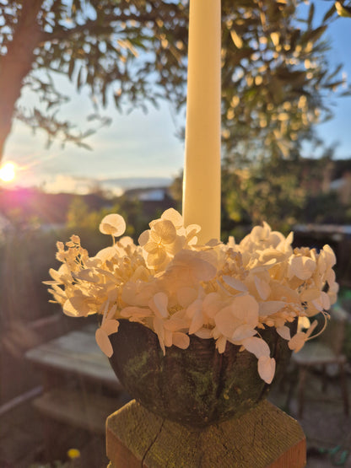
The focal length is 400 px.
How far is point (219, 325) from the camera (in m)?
0.215
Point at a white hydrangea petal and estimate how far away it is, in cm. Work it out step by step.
Location: (104, 342)
Edges: (98, 328), (110, 357)
Apparent size = sqrt((110 - 98)^2 + (357 - 328)^2) = 31 px
True size ≈ 1.8 cm
Distance = focal length * true size / apparent size = 400 * 1.8 / 31 = 23.2 cm
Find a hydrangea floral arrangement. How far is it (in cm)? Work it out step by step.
Location: (197, 285)
Edges: (51, 275), (334, 295)
Apparent size = sqrt((334 - 51)^2 + (295 - 275)^2) = 284 px
True size ≈ 16.5 cm
Distance = focal length * true size / apparent size = 400 * 16.5 / 284 = 23.2 cm
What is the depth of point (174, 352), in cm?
23.0
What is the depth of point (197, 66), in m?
0.263
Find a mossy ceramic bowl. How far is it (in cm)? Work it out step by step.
Location: (191, 375)
Edges: (111, 365), (272, 384)
Apparent size = sqrt((272 - 111)^2 + (384 - 365)^2) = 162 px
True size ≈ 9.5 cm
Distance = focal length * true size / apparent size = 400 * 9.5 / 162 = 23.5 cm
